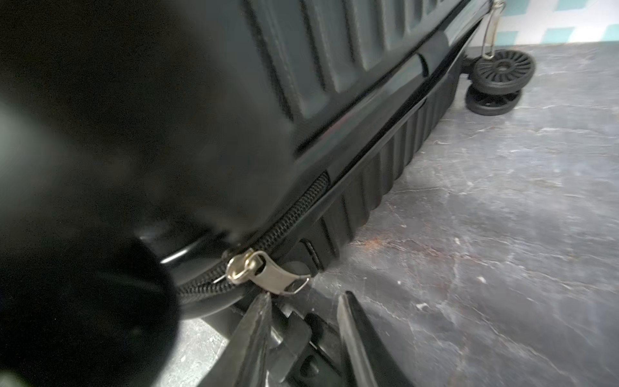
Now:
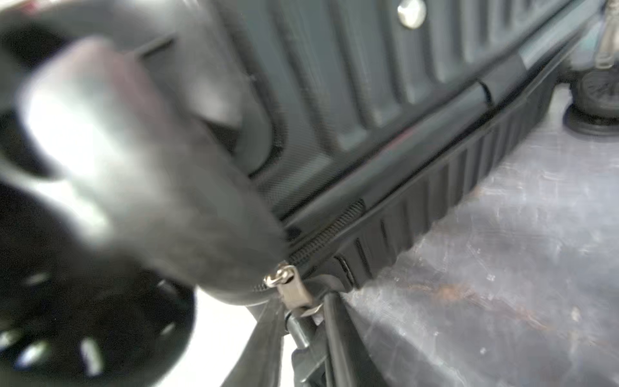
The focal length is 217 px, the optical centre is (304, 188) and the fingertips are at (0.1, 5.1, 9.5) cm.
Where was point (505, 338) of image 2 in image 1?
[414, 268]
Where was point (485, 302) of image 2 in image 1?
[400, 244]
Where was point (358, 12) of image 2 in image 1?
out of view
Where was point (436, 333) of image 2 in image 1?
[365, 277]
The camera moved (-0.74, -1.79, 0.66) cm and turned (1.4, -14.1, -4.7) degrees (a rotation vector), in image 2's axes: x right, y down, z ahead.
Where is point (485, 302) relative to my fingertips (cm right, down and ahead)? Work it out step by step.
In image 1: (400, 244)
Lens distortion: small, but non-square pixels can throw off triangulation
Depth by eye: about 15.6 cm
Right of the camera: about 13.0 cm
Down from the camera: about 7.6 cm
Offset = (right, down, depth) - fingertips = (13.0, 7.6, 15.6) - (0.1, 5.1, 9.5) = (12.9, 2.5, 6.1) cm
Is that point where the fingertips would close? no
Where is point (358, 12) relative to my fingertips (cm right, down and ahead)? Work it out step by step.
In image 1: out of view, so can't triangulate
Depth by eye: about 7.6 cm
Right of the camera: about 1.9 cm
Down from the camera: about -5.7 cm
Offset = (right, down, depth) - fingertips = (1.9, -5.7, 7.6) - (0.1, 5.1, 9.5) = (1.8, -10.8, -1.9) cm
Is that point where the fingertips would close? no
